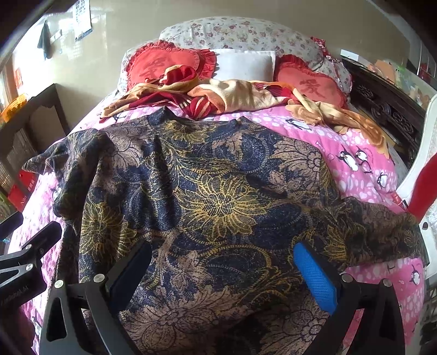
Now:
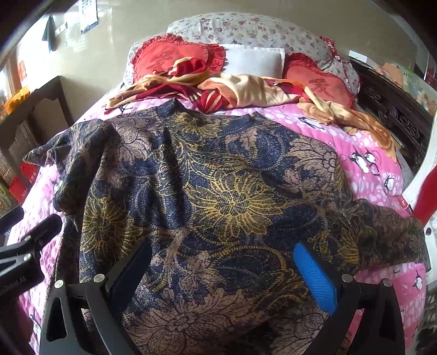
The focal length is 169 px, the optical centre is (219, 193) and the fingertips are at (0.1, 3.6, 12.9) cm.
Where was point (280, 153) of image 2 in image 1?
[264, 155]
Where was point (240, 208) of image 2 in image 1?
[226, 209]
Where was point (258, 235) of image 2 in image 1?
[244, 235]
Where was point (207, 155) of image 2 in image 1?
[195, 160]
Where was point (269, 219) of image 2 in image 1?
[253, 219]
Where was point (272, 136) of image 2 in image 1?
[256, 140]
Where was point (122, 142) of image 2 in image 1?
[116, 150]
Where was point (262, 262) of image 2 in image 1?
[248, 260]
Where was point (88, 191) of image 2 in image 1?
[85, 197]
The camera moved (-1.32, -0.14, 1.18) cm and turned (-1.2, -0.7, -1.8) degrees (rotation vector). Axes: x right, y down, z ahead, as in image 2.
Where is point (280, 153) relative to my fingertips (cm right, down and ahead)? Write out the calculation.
Same point in image 1: (264, 155)
Lens distortion: too large to triangulate
Depth by eye: about 19.9 cm
Right of the camera: about 7.6 cm
Down from the camera: about -5.1 cm
Offset = (right, down, depth) - fingertips = (7.6, -5.1, 19.9) - (0.1, 3.6, 12.9) = (7.5, -8.7, 7.0) cm
If I closed now, would that point be between the fingertips? no
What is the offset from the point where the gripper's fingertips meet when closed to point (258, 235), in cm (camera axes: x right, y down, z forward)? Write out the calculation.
Same point in image 1: (244, 235)
Lens distortion: too large to triangulate
Depth by eye: about 17.6 cm
Right of the camera: about 4.2 cm
Down from the camera: about 4.6 cm
Offset = (right, down, depth) - fingertips = (4.2, 4.6, 17.6) - (0.1, 3.6, 12.9) = (4.1, 1.0, 4.7) cm
If I closed now, would that point be between the fingertips? no
